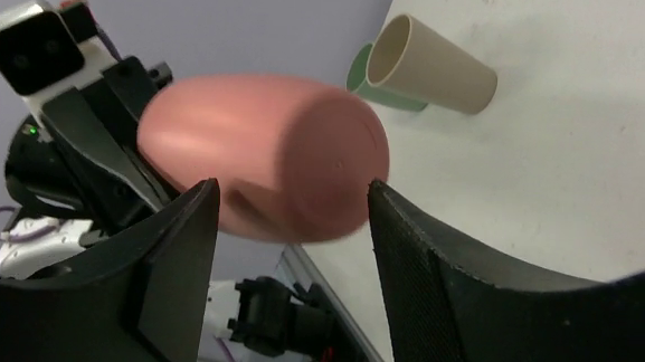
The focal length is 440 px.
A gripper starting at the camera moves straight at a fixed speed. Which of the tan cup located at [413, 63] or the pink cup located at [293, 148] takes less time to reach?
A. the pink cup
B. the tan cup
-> A
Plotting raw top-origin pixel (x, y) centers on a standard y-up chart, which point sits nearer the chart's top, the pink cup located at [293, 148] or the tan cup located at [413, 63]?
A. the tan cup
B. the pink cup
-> B
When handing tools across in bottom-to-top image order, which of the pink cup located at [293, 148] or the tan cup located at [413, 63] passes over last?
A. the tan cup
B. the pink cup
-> A
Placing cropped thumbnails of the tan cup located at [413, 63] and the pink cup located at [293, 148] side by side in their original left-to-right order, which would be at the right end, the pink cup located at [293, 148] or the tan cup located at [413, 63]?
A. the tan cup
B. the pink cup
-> A
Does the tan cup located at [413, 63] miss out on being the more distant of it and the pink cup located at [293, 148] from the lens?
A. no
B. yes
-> A
